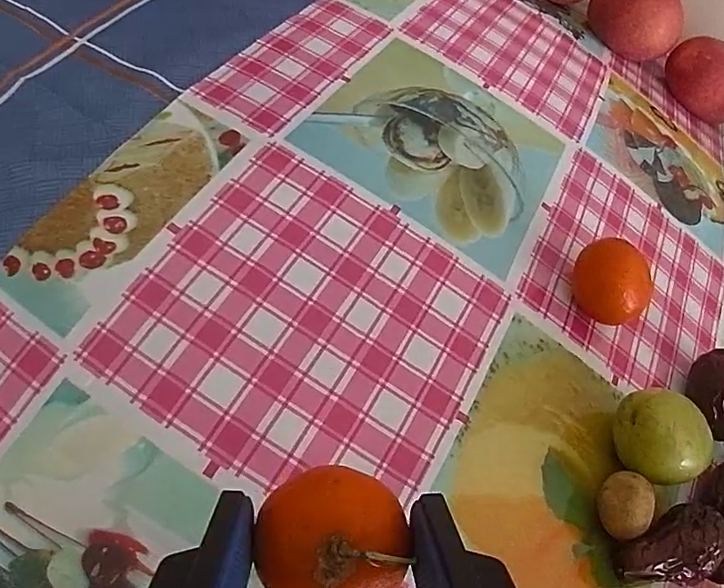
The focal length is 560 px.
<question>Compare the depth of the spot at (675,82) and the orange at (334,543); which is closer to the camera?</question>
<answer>orange at (334,543)</answer>
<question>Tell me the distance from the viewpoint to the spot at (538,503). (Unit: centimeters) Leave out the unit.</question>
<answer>19</answer>
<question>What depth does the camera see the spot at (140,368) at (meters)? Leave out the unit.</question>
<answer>0.17</answer>
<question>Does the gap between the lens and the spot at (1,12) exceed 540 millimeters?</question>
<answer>no</answer>
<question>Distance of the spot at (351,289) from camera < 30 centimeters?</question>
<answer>yes</answer>
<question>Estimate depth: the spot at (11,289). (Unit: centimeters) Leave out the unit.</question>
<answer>17</answer>
